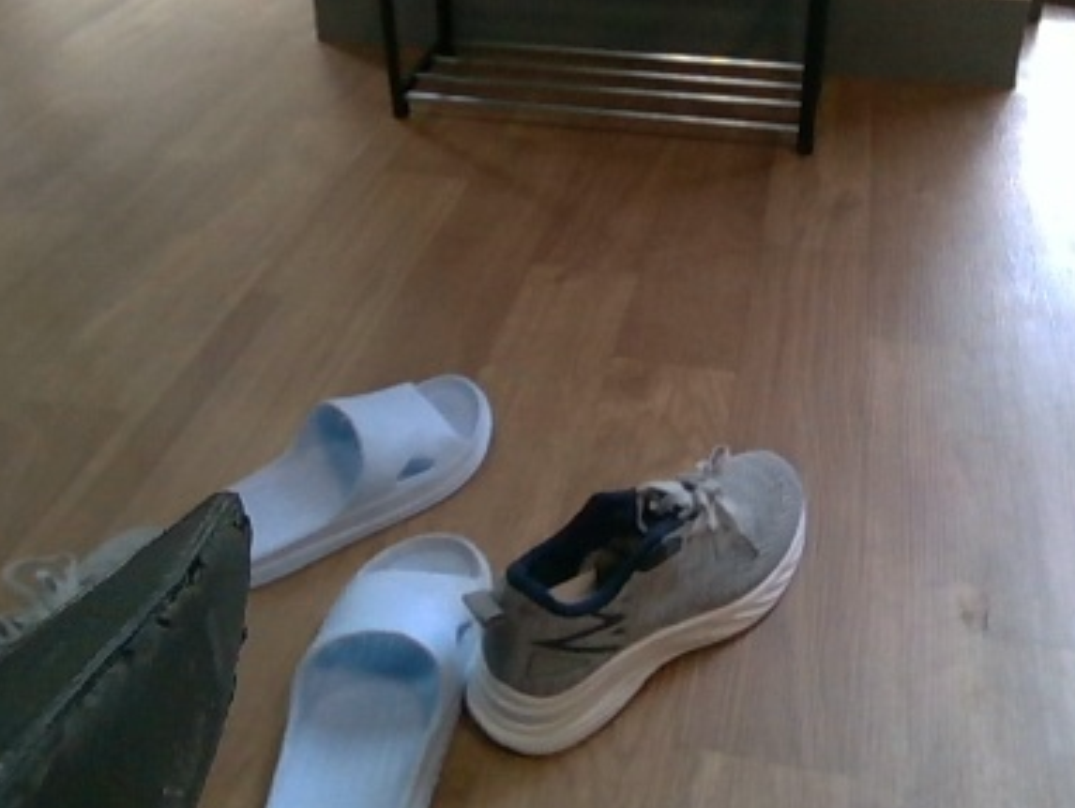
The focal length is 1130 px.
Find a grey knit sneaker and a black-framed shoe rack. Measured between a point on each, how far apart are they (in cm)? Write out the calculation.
Grey knit sneaker: at (668, 564), depth ≈ 67.2 cm
Black-framed shoe rack: at (744, 97), depth ≈ 141.3 cm
Difference in the image plane ≈ 42.0 cm
Depth difference = 141.3 − 67.2 = 74.1 cm
Total distance = √(difference in the image plane² + depth difference²) = √(42.0² + 74.1²) = 85.2 cm
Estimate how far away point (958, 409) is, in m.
0.880
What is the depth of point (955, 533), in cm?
76.7
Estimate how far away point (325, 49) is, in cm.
152.3
